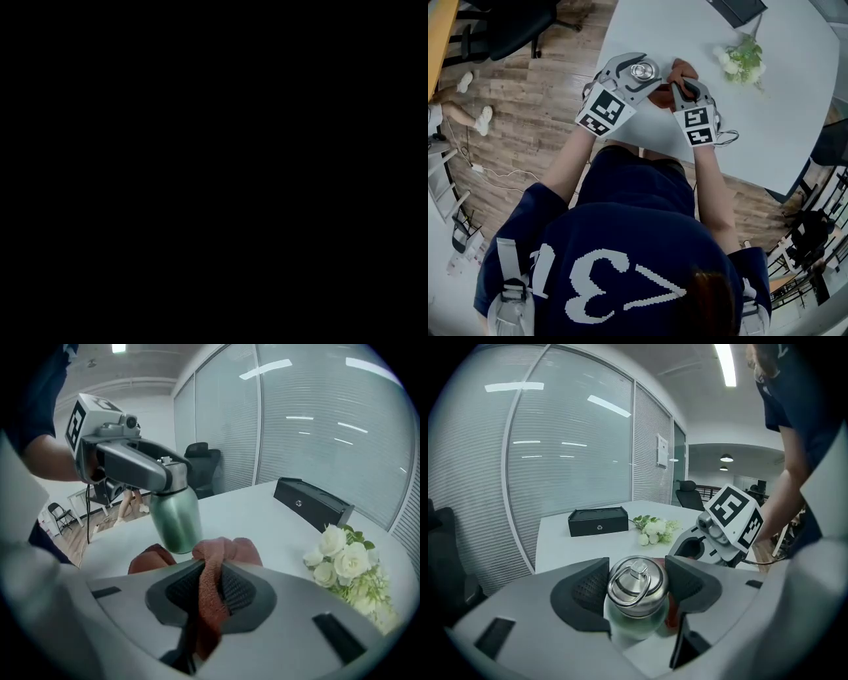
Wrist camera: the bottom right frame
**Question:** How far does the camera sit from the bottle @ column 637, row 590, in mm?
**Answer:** The camera is 65 millimeters from the bottle @ column 637, row 590.

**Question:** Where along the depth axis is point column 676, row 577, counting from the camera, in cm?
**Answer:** Depth: 7.0 centimeters.

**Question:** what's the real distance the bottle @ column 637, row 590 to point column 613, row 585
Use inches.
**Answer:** About 0.8 inches, straight-line.

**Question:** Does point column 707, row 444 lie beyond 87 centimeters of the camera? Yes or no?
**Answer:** Yes

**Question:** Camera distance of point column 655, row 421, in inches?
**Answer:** Somewhere near 47.0 inches.

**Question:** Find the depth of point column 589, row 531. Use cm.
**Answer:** I'd estimate 37.6 centimeters.

